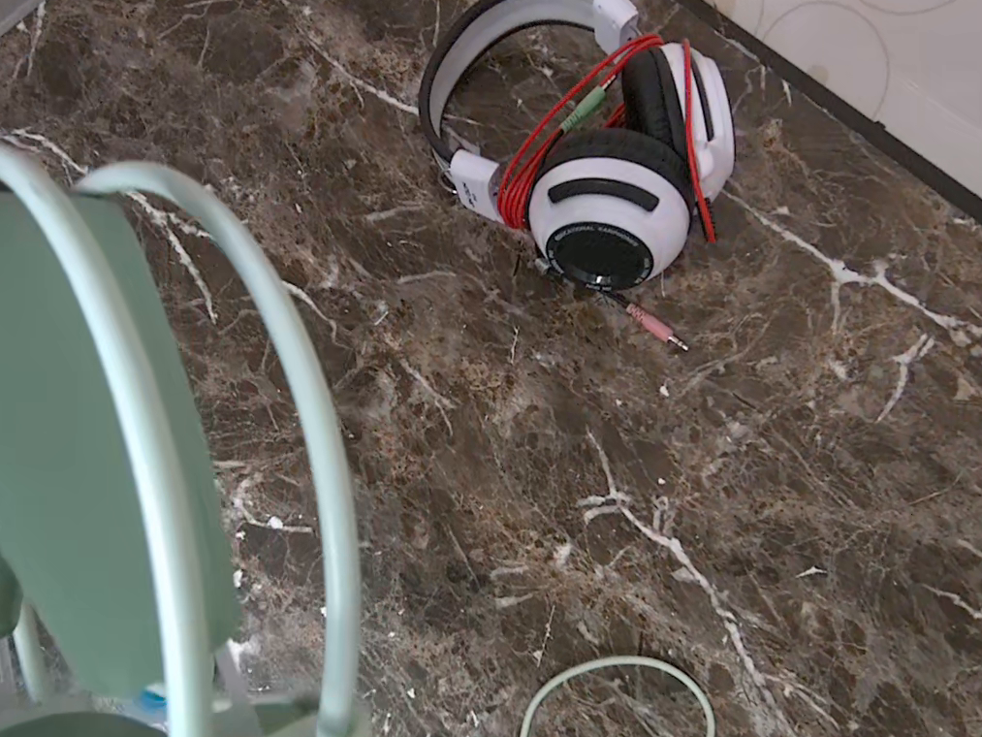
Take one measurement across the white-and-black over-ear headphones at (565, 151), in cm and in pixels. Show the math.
Physical span ≈ 13.8 cm
Endpoints: (514, 227), (645, 36)
Span in the image = √((645 − 514)² + (227 − 36)²) = 232 px
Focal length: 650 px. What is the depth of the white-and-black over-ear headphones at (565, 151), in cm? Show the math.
Distance from the camera = focal length × physical span ÷ span in the image = 650 × 13.8 ÷ 232 = 38.7 cm
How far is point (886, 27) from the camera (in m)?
0.455
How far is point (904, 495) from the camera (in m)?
0.409
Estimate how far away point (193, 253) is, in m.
0.466
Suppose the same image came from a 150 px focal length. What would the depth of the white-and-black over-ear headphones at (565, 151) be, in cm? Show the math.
Distance from the camera = focal length × physical span ÷ span in the image = 150 × 13.8 ÷ 232 = 8.9 cm
